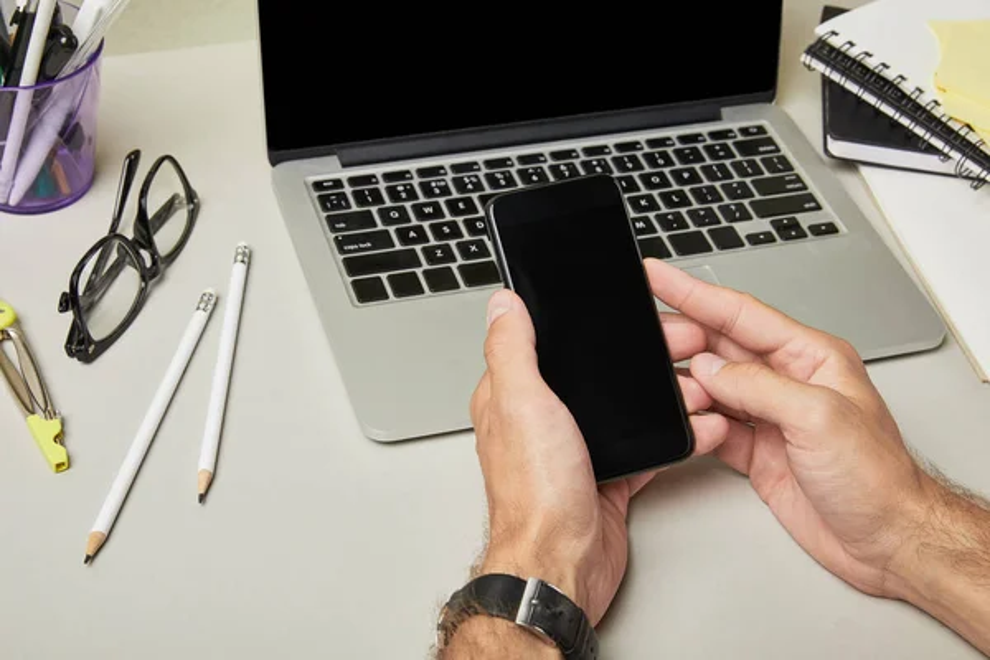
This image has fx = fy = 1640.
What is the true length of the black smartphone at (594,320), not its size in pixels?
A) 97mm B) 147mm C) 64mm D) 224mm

B)

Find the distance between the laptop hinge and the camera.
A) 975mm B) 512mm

A)

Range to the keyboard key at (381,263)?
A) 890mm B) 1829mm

A)

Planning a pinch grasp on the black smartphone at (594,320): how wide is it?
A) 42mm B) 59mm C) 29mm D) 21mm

B)

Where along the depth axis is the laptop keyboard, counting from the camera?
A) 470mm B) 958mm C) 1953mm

B)

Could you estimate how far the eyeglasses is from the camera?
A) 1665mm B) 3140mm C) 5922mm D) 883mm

D)

